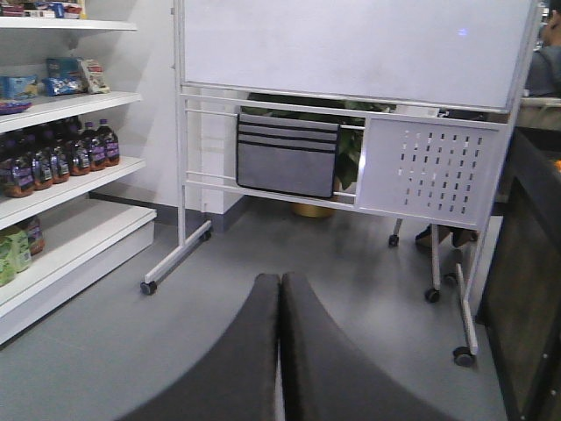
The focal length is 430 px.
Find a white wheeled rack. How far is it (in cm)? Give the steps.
Pixel: (429, 170)
Edge pixels: (177, 126), (496, 185)
Size in the image = sqrt((496 - 177)**2 + (185 - 126)**2) = 324 px
Actual size ~ 120.8 cm
Distance from the camera = focal length * actual size / size in the image = 430 * 120.8 / 324 = 160.3 cm
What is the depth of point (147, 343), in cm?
149.9
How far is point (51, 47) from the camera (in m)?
1.90
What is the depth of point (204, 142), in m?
2.14
